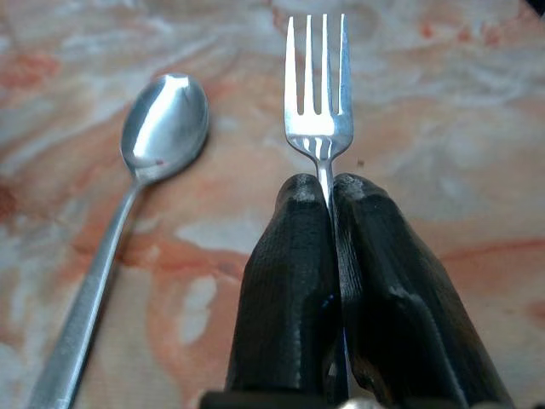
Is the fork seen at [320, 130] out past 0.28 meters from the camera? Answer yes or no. no
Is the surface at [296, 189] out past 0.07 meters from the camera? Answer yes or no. yes
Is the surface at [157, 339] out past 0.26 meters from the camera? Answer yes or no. no
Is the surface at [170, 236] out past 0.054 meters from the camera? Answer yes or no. yes
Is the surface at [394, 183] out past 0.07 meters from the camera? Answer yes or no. yes
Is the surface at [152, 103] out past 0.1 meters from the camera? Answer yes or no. yes
